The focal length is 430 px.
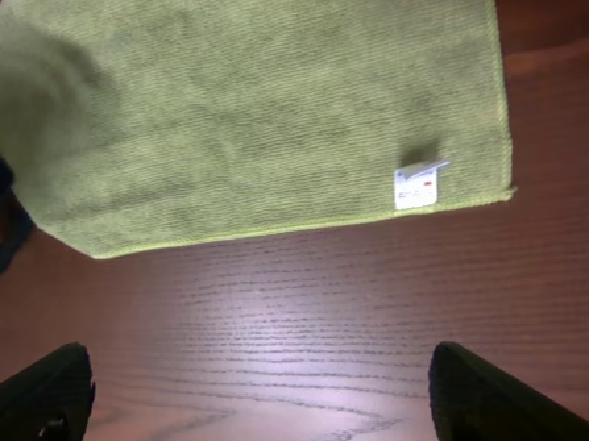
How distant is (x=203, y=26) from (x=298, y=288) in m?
0.164

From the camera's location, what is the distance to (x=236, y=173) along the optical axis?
255mm

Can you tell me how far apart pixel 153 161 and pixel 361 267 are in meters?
0.144

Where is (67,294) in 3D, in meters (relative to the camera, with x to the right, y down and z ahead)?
(-0.167, 0.054, 0.299)

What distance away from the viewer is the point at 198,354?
286mm

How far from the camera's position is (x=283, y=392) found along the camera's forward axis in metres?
0.278

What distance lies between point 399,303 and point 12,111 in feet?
0.936

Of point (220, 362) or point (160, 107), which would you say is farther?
point (220, 362)

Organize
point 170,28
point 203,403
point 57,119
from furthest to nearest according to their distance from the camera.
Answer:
point 203,403, point 57,119, point 170,28

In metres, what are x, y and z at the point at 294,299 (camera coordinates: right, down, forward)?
(-0.001, 0.048, 0.263)

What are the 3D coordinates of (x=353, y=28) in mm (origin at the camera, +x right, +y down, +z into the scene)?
(30, -100, 226)

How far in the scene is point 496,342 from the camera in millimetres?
244

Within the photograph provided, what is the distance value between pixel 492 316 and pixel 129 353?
0.236m

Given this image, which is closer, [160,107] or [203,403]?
[160,107]

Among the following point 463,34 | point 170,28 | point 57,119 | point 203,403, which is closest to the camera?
point 463,34

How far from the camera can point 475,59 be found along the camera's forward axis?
21.8 cm

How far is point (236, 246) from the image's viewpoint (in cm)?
26.4

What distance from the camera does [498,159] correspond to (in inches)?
8.87

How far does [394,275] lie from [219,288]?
0.355ft

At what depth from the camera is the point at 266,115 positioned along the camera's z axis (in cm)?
24.4

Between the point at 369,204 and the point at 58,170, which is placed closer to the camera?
the point at 369,204

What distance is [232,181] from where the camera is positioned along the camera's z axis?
0.841 feet

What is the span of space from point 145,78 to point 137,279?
5.22 inches
